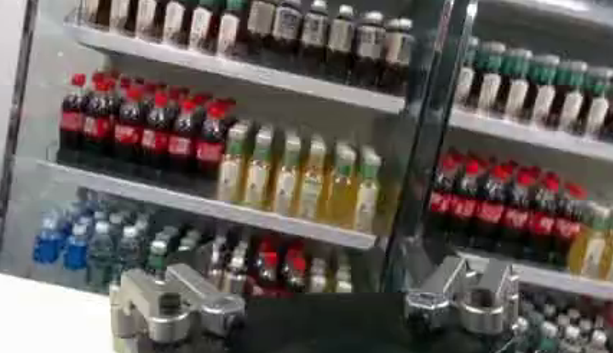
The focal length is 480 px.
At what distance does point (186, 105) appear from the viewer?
4.055 feet

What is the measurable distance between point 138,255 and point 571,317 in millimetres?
1223

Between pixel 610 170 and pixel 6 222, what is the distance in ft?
5.89

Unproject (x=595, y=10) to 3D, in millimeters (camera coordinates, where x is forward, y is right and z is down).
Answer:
(1182, 726, -417)

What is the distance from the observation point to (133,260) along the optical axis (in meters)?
1.25

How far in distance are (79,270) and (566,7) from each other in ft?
4.63

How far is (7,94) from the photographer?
5.742 ft

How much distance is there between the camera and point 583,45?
1362mm

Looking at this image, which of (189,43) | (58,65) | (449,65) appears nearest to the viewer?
(449,65)

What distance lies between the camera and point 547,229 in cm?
125.7

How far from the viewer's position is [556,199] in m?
1.26

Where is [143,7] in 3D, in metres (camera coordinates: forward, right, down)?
(1.172, -0.413, -0.425)

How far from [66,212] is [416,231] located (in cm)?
95.0

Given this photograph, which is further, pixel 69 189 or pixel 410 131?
pixel 69 189

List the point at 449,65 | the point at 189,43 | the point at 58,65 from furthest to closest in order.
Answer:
the point at 58,65 → the point at 189,43 → the point at 449,65

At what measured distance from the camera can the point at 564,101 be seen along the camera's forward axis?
4.065ft

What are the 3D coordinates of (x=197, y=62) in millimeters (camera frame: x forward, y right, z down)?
(1181, -274, -286)

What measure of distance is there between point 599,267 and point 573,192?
0.21m

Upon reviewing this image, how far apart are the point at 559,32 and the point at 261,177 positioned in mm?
924

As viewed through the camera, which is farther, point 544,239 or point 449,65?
point 544,239

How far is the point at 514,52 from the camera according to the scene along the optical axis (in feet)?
3.97

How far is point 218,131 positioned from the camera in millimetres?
1218
